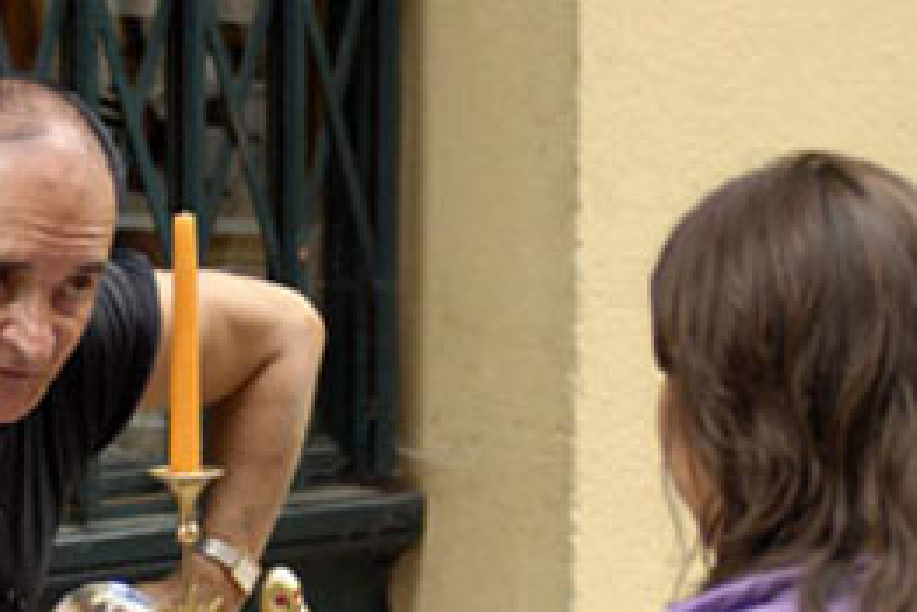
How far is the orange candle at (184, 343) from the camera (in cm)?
519.3
